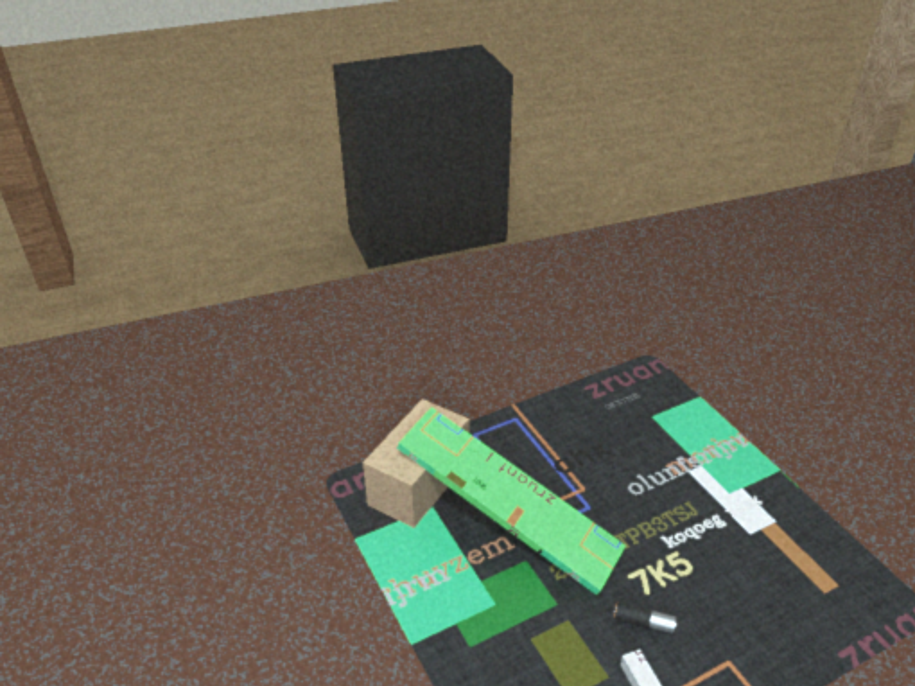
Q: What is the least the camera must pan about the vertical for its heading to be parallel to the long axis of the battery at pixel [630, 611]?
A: Approximately 73°
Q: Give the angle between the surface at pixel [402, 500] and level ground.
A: Approximately 90°
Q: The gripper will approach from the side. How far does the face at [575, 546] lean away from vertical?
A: Approximately 71°
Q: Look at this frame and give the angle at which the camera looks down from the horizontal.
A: Approximately 39°
